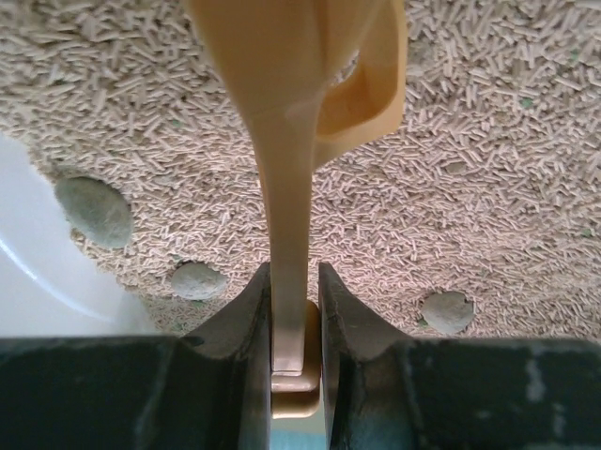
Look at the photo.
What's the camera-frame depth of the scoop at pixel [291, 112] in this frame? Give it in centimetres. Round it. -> 7
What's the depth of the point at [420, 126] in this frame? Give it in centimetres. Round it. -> 13
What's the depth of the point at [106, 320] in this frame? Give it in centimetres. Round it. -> 24
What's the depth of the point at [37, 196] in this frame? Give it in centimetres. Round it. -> 16
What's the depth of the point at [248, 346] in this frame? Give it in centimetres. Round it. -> 7
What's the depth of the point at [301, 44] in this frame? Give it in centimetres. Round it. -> 7
